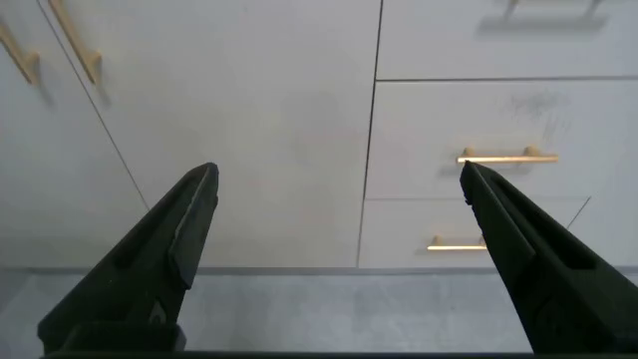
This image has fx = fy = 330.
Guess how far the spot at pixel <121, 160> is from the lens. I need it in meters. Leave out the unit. 0.558
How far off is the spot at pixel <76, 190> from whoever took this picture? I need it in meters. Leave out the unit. 0.612
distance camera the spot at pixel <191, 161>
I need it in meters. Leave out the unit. 0.552
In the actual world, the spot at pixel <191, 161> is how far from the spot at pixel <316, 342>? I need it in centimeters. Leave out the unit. 45.9
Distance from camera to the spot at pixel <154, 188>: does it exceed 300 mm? yes
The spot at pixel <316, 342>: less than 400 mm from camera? no
